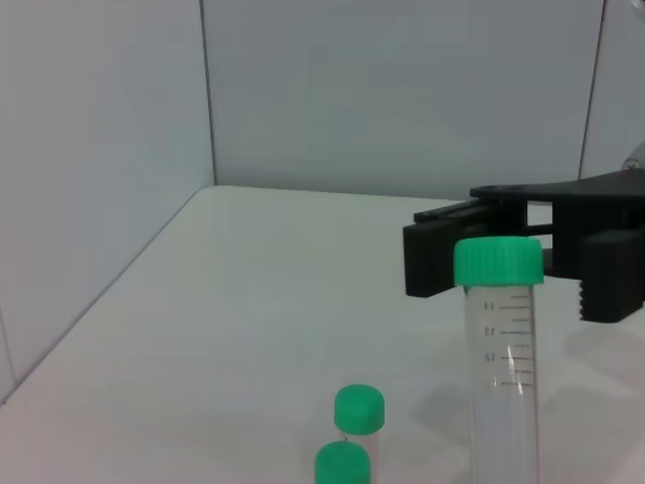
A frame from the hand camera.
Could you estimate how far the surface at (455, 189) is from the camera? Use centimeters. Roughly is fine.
78 centimeters
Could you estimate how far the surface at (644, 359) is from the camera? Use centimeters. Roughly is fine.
54 centimeters
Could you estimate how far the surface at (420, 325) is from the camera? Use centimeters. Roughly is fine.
58 centimeters
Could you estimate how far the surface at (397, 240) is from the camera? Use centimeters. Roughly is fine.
70 centimeters
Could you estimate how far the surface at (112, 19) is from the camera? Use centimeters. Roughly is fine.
56 centimeters
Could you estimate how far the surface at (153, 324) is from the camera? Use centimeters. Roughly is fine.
57 centimeters
